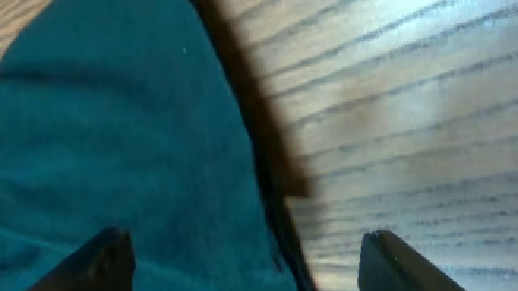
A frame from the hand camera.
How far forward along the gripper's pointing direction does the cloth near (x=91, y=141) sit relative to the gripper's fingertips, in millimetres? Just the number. 103
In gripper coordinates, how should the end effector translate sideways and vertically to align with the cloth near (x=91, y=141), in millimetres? left: 67; down: 38
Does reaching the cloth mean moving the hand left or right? left
